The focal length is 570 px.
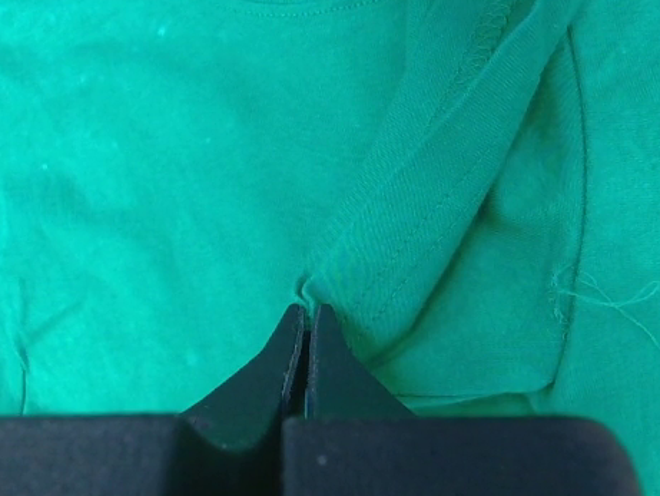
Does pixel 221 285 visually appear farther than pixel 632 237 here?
Yes

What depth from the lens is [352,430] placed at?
0.034m

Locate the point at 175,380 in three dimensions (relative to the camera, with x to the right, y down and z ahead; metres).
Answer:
(-0.055, 0.047, 0.202)

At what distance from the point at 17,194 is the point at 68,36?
2.59 inches

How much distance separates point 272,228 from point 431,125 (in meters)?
0.065

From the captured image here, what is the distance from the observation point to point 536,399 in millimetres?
151

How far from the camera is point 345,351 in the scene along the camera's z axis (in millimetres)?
109

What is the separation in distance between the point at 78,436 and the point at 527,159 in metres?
0.138

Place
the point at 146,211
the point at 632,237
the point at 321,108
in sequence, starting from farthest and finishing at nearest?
the point at 146,211 → the point at 321,108 → the point at 632,237

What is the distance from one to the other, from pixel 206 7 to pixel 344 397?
157 mm

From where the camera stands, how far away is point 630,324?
14.3 centimetres

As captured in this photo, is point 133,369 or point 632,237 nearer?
point 632,237

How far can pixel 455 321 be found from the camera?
156 mm

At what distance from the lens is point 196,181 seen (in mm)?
196

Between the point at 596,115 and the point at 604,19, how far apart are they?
24 millimetres

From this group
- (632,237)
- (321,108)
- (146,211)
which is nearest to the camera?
(632,237)

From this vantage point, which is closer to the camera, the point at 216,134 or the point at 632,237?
the point at 632,237

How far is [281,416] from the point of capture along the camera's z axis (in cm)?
8.0

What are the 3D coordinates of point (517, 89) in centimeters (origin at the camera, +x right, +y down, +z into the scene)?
(4.7, -4.0, 14.2)

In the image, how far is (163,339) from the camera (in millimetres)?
203

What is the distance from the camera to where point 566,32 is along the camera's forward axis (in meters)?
0.145

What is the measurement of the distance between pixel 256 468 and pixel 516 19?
13.3 centimetres

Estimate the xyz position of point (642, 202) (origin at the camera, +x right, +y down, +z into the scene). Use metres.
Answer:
(0.078, -0.011, 0.141)
